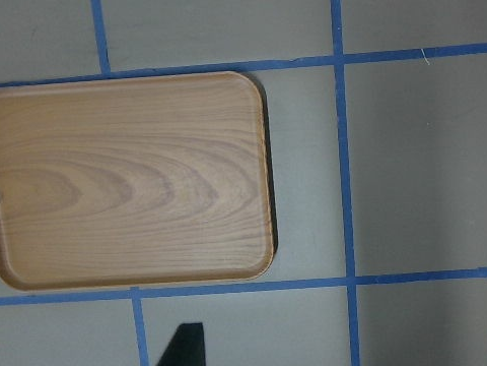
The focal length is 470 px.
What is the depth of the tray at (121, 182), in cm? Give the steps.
Physical size ≈ 22.0 cm
Opposite edges: (119, 80), (133, 283)
Size in pixels = √((133 − 119)² + (283 − 80)²) = 203 px
Distance from the camera = focal length × physical size / size in pixels = 470 × 22.0 / 203 = 50.9 cm
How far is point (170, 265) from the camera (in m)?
0.513
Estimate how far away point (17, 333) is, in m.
0.530
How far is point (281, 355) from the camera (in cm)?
52.9
